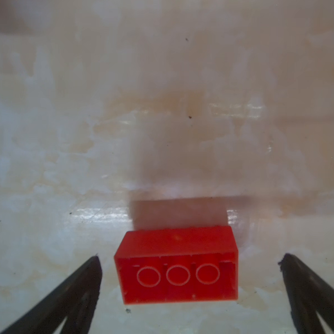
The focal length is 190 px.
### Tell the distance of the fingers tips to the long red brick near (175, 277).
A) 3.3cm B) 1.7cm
B)

